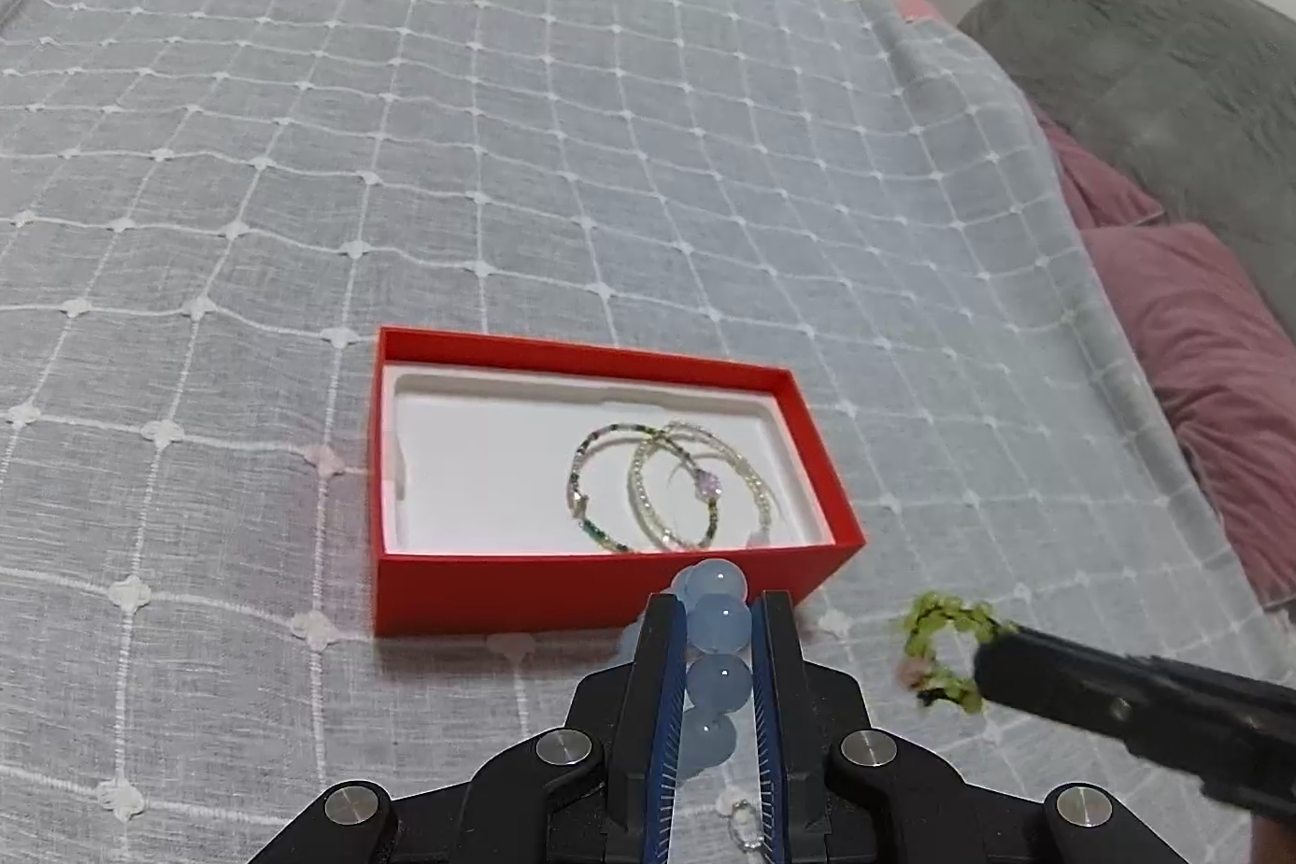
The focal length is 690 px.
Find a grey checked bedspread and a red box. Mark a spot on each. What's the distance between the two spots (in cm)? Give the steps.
Grey checked bedspread: at (277, 114), depth ≈ 36.9 cm
Red box: at (423, 590), depth ≈ 19.2 cm
Offset across the image ≈ 34.9 cm
Depth offset = 36.9 − 19.2 = 17.7 cm
Straight-line distance = √(offset across the image² + depth offset²) = √(34.9² + 17.7²) = 39.1 cm
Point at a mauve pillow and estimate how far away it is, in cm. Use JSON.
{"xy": [1259, 426], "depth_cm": 55.4}
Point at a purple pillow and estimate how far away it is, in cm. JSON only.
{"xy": [1098, 194], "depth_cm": 96.0}
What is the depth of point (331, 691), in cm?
18.5
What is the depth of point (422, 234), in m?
0.353
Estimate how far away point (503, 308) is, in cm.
34.4
